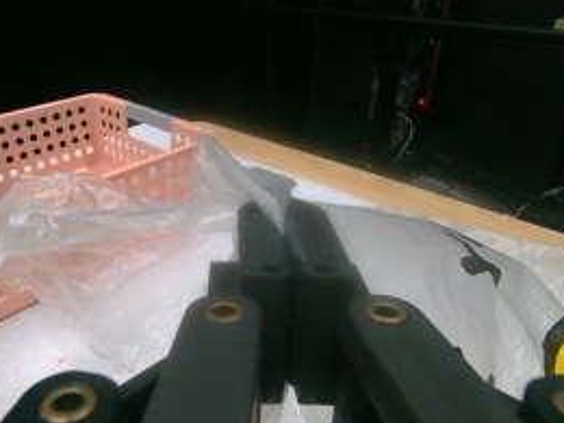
Depth check: which is nearer the camera, the surface at (14, 29) or the surface at (469, 129)?
surface at (14, 29)
distance camera the surface at (350, 200)
In cm, please. Leave out the unit.
49.2
How far into the scene is the surface at (330, 109), counting from the camera? In cm, please. Leave out the unit.
170.9
At what distance from the camera does the surface at (413, 204) appear? In cm, please. Leave out the unit.
49.5
Give me the depth of the surface at (441, 400). In cm, please. Leave out the unit.
5.6
